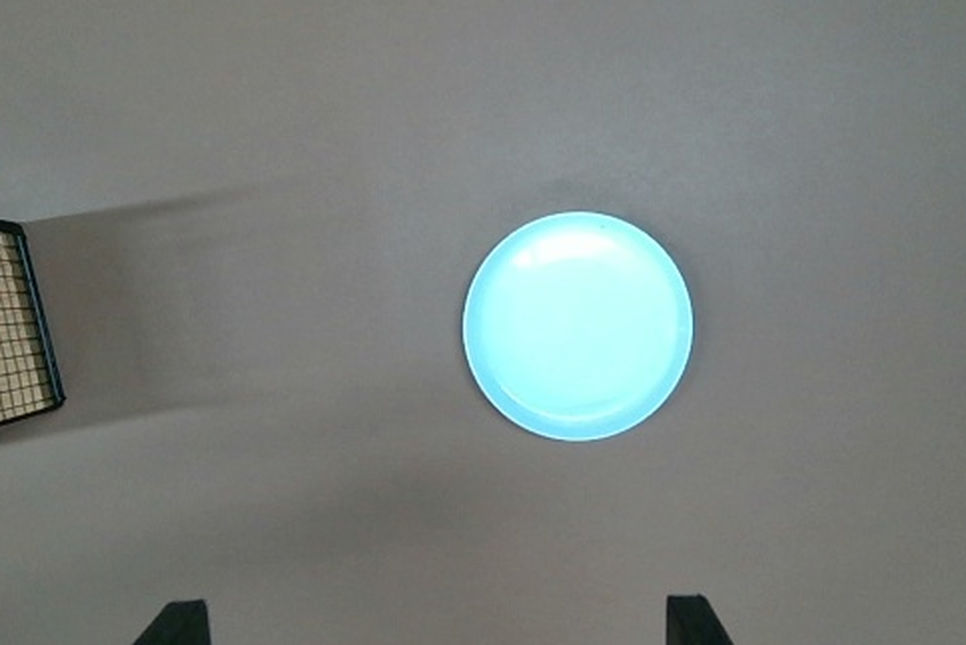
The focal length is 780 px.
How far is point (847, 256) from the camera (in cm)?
62.1
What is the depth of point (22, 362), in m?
0.622
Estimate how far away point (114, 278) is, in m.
0.636
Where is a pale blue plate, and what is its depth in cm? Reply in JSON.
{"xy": [575, 312], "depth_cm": 63.0}
